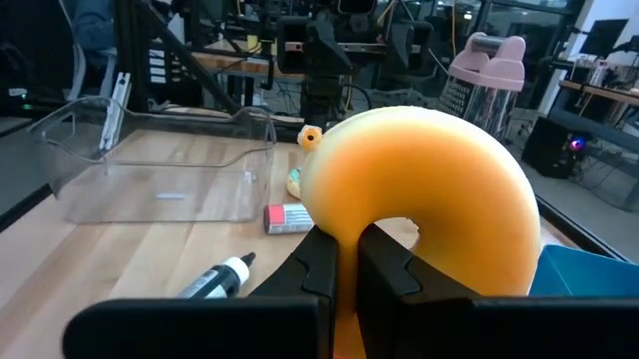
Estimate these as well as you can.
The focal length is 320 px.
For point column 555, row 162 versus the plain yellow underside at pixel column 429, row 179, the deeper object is point column 555, row 162.
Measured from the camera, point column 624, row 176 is 2.86 metres away.
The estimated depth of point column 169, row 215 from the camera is 0.38 metres.
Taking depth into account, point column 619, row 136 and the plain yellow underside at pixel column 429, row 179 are 3.71 metres apart.
